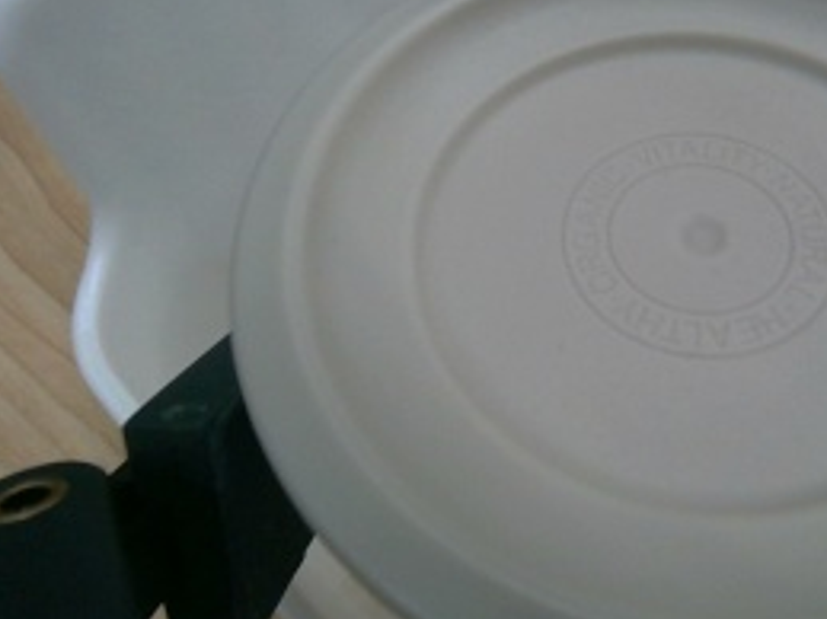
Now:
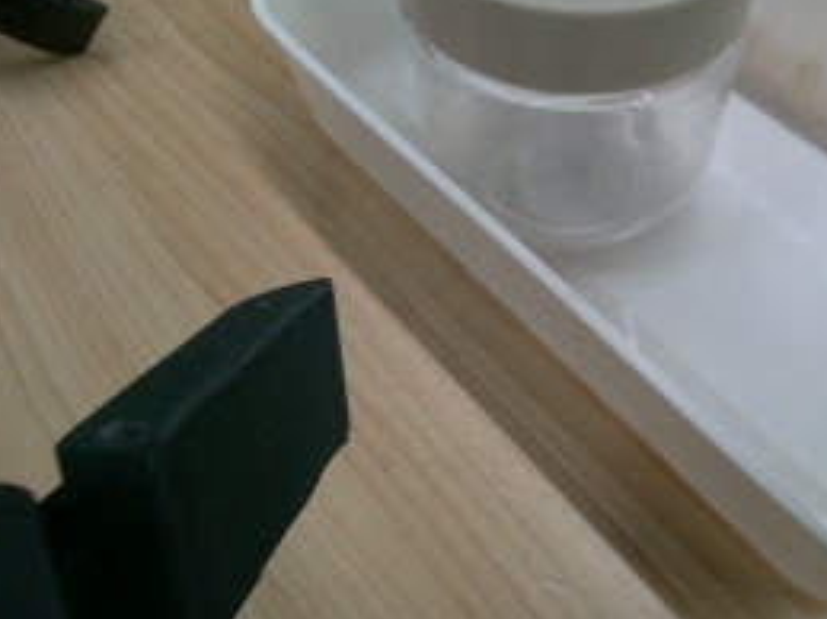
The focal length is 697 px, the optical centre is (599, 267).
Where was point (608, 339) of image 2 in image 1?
out of view
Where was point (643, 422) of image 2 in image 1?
out of view
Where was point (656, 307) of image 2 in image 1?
out of view
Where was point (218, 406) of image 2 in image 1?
on the gripper
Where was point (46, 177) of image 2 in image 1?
out of view
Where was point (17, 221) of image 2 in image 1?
out of view
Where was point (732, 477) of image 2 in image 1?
out of view
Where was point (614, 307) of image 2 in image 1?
out of view
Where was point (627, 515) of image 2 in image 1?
out of view
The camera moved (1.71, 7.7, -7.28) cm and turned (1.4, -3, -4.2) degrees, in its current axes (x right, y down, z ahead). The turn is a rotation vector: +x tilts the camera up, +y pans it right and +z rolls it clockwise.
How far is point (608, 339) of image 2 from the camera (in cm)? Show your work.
Match in image 1: out of view, so can't triangulate
Depth ~ 13.0 cm
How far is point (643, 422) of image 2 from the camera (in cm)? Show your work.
Match in image 1: out of view, so can't triangulate
Depth ~ 15.2 cm
